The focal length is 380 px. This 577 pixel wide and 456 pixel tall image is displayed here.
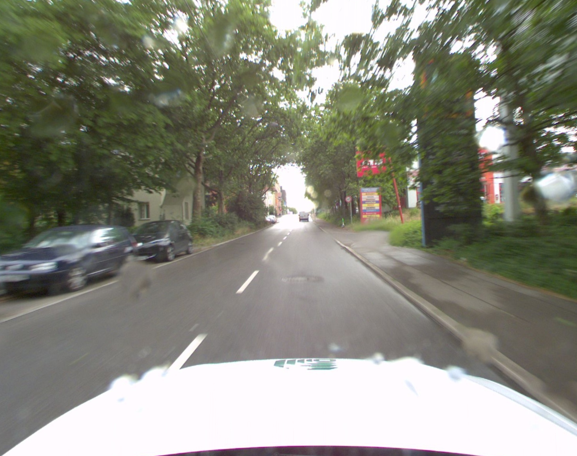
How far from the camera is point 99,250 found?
383 inches

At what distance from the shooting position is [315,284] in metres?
8.56

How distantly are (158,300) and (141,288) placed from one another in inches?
63.6

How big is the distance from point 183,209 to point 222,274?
2786 cm

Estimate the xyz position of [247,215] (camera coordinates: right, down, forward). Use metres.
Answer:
(-4.14, -1.25, 38.87)

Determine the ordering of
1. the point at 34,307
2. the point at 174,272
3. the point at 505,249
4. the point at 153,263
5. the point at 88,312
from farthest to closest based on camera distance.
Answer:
the point at 153,263, the point at 174,272, the point at 505,249, the point at 34,307, the point at 88,312

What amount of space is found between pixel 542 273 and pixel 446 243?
698cm

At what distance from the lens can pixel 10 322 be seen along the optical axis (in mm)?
5986

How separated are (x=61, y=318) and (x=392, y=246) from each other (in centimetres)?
1244

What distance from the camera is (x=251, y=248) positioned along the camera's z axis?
1924cm

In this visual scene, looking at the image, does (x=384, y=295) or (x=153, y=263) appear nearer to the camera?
(x=384, y=295)

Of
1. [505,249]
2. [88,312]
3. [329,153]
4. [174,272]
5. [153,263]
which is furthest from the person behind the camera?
[329,153]

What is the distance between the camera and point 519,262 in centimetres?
823

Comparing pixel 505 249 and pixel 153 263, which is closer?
pixel 505 249

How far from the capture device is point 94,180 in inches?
906

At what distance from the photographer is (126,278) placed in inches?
388

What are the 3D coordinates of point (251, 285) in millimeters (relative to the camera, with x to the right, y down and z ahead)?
(-797, 1244, 8455)

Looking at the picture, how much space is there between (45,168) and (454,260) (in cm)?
1750

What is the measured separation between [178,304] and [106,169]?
15299 mm

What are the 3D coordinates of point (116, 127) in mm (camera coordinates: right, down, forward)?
(-7174, -4173, 15980)

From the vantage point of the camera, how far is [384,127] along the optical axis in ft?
37.3

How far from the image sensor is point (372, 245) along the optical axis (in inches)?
665

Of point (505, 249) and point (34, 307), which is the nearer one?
point (34, 307)
